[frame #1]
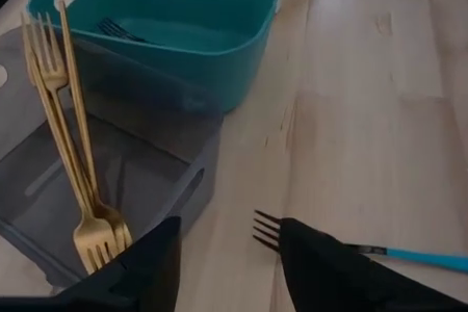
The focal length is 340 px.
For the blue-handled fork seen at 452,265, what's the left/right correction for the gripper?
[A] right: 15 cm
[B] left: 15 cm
[A]
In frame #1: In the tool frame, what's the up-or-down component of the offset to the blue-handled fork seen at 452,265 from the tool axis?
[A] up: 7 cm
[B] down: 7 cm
[B]
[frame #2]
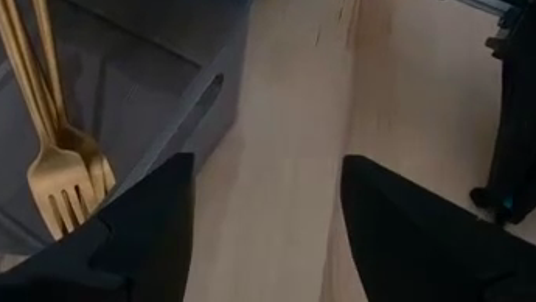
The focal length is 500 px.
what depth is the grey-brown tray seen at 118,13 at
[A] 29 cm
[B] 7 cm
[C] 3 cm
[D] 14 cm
[A]
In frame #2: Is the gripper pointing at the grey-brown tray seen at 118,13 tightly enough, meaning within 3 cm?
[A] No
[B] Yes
[A]
